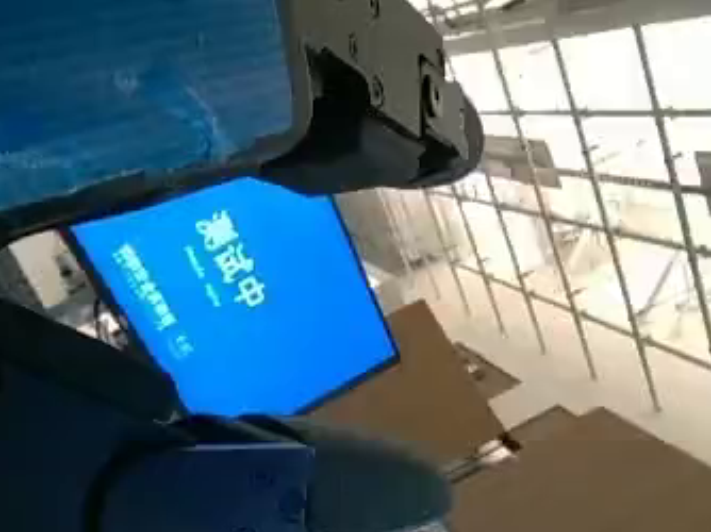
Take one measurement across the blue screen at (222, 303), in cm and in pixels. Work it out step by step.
Real size ≈ 35.5 cm
Edges: (141, 339), (354, 247)
Size in the image = √((354 − 141)² + (339 − 247)²) = 232 px
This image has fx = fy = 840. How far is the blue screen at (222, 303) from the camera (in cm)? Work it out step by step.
Depth = focal length × real size ÷ size in the image = 840 × 35.5 ÷ 232 = 128.5 cm
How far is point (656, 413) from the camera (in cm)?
391.5
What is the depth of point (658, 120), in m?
3.31
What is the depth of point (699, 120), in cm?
314.3
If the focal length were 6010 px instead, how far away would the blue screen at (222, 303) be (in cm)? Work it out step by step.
Depth = focal length × real size ÷ size in the image = 6010 × 35.5 ÷ 232 = 919.6 cm
